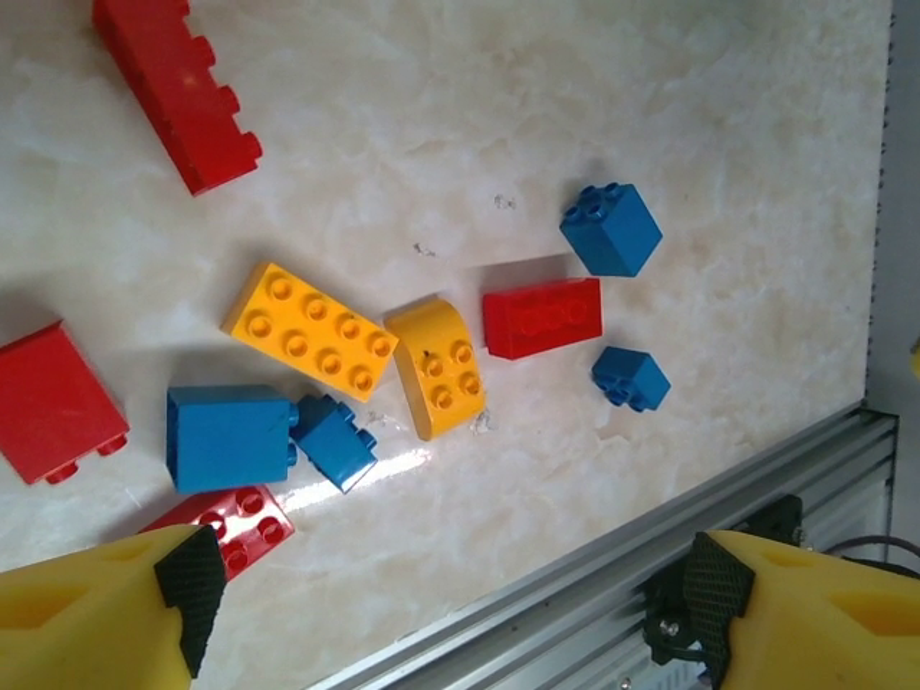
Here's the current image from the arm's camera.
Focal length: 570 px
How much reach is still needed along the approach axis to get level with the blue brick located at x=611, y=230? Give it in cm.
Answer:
21.8 cm
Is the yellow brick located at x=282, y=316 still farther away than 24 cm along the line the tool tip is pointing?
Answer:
Nope
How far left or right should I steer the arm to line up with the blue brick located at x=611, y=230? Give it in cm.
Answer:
8.0 cm right
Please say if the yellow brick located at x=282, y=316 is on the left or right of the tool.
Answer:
Left
